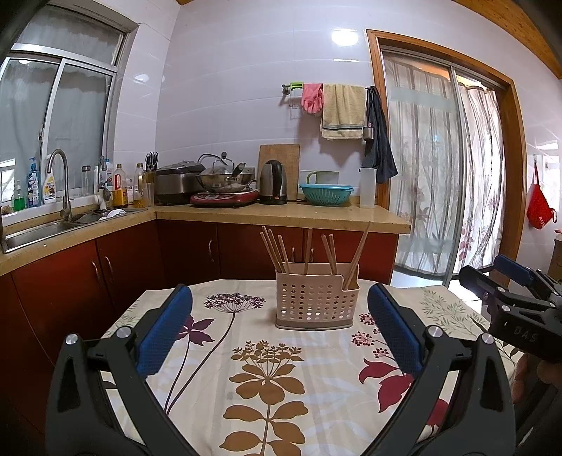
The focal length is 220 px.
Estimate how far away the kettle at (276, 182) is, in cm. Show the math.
Physical span: about 13.9 cm
Opposite edges: (259, 182), (286, 182)
Span in the image = 286 - 259 = 27 px
Depth = focal length * physical span / span in the image = 220 * 13.9 / 27 = 113.3 cm
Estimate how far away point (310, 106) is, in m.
1.089
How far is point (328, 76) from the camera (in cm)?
112.8
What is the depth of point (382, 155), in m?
1.081
